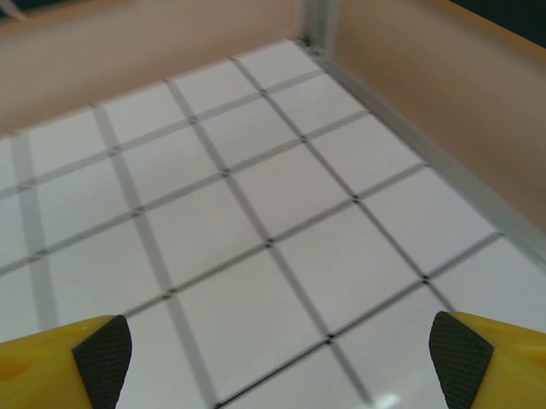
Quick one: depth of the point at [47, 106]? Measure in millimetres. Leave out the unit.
432
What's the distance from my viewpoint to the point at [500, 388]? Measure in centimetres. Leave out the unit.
6.6
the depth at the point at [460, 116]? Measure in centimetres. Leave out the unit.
36.3
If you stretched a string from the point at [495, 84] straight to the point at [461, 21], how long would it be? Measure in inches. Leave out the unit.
2.8
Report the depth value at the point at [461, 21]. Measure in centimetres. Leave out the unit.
32.7
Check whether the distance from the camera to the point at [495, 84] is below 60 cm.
yep
